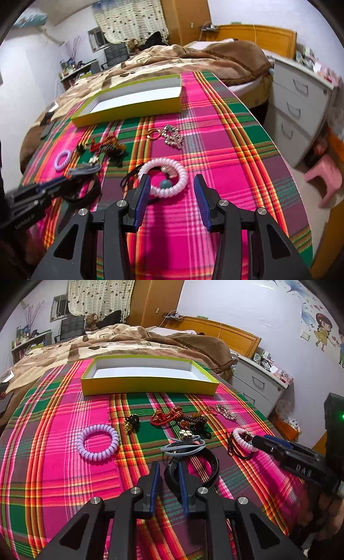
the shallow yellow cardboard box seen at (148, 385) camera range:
226 millimeters.
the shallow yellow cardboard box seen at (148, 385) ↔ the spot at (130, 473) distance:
159 millimeters.
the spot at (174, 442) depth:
153 millimeters.
